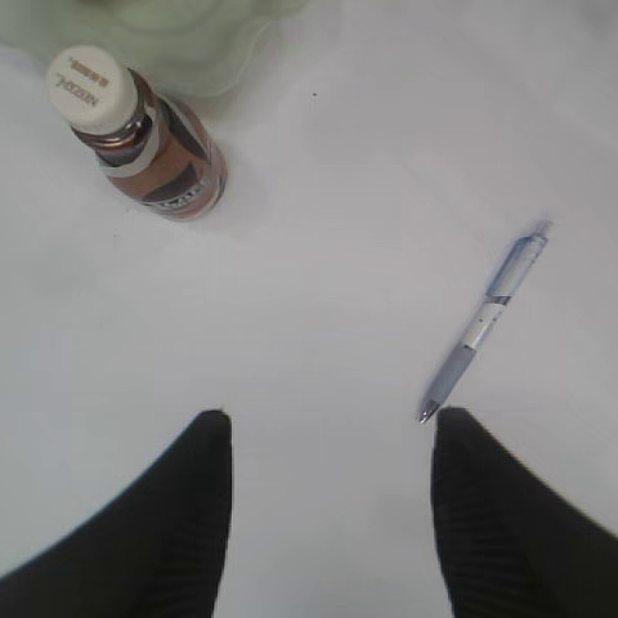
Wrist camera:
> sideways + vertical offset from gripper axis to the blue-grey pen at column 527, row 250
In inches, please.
4.9 inches to the right, 1.9 inches down
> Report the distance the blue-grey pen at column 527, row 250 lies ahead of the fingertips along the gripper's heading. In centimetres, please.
about 27.8 centimetres
